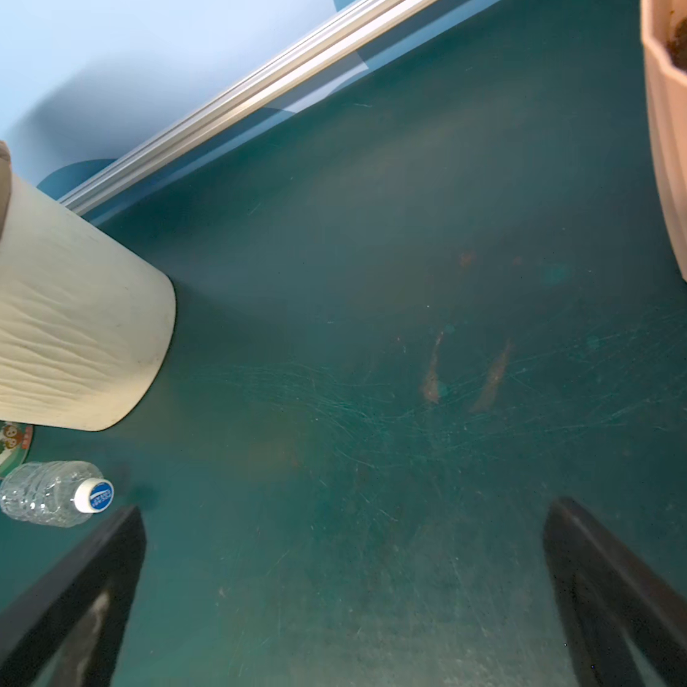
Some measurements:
The side of the gripper that the bin at column 69, row 333 is on is the left.
From the viewpoint of this photo, the bin at column 69, row 333 is 42.4 cm away.
